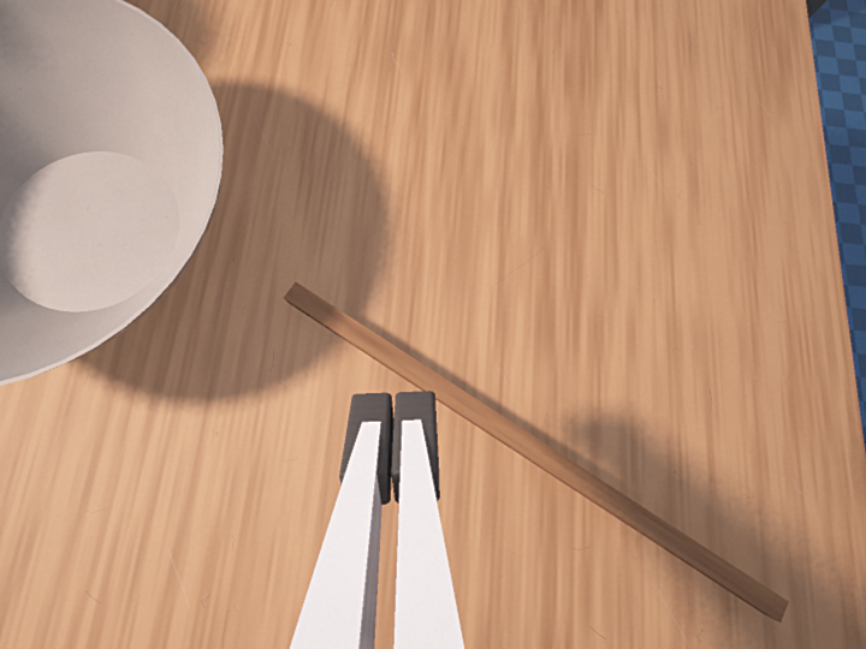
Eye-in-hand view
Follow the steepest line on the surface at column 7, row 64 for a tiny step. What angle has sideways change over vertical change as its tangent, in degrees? 37 degrees.
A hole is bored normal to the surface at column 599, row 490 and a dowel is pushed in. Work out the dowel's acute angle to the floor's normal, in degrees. 0 degrees.
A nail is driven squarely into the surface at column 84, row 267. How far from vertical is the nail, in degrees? 0 degrees.
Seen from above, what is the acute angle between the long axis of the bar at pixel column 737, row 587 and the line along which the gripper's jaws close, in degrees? 35 degrees.
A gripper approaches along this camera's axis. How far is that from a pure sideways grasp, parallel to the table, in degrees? 77 degrees.
